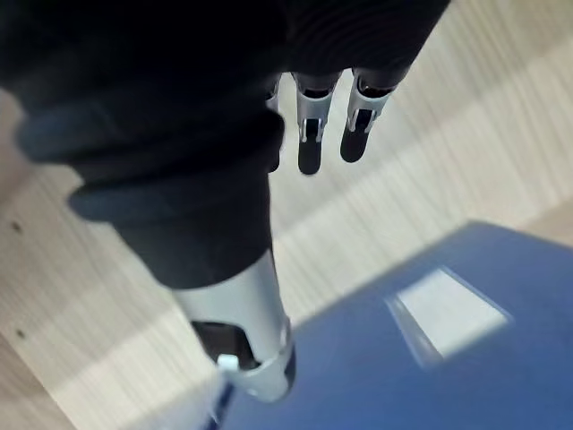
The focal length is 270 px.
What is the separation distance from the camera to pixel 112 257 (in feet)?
1.138

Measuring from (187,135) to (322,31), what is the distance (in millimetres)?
34

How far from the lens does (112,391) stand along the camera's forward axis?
0.395 metres

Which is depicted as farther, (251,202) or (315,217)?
(315,217)

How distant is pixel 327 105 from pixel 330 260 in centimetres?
22.9

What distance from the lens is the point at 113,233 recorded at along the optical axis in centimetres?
34.0

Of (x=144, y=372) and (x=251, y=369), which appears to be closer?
(x=251, y=369)

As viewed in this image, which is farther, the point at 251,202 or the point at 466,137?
the point at 466,137

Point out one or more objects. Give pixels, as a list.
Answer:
- pale label (445, 305)

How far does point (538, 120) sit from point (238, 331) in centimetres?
37.2

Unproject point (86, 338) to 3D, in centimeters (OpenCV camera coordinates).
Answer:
(-26.8, 15.9, 38.2)

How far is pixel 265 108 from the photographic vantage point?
5.5cm

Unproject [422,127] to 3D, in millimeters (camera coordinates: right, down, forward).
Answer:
(152, -103, 287)

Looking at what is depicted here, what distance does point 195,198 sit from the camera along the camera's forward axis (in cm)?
4.7

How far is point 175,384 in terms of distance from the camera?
377 mm

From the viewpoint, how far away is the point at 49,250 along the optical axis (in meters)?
0.351

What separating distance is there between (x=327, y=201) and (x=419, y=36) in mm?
260

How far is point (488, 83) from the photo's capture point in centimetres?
27.3
